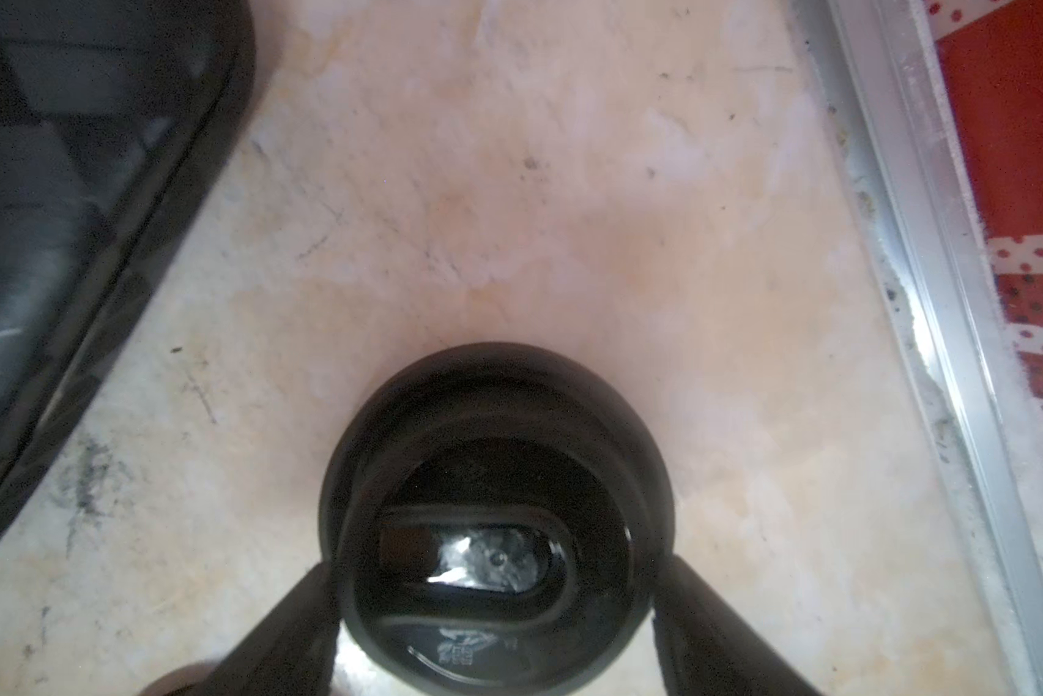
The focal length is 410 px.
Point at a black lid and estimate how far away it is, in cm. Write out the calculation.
Position in the image: (496, 393)
Edges: (329, 464), (653, 581)
Size in the image = √((653 − 329)² + (581 − 464)²) = 344 px
Real size ≈ 8.0 cm
Distance from the camera = focal length × real size ÷ size in the image = 410 × 8.0 ÷ 344 = 9.5 cm
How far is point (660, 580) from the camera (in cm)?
9.2
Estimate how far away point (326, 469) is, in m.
0.104
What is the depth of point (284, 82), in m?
0.091
